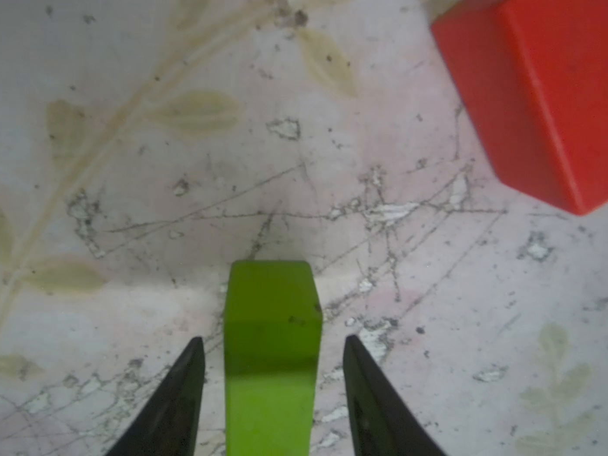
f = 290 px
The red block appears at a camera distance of 0.066 meters.
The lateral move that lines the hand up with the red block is 0.062 meters to the right.
